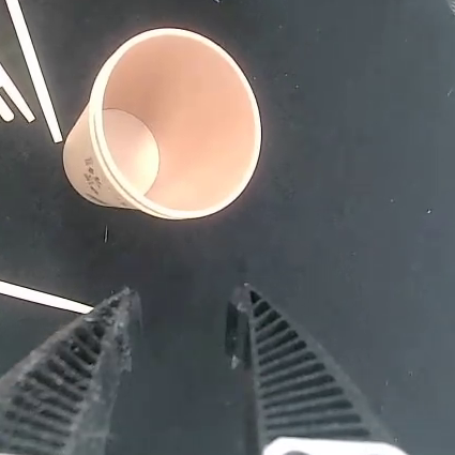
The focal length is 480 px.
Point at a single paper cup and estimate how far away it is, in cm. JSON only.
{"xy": [175, 131], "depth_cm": 26.6}
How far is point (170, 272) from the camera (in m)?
0.303
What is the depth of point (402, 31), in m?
0.401
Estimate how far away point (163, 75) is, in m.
0.225
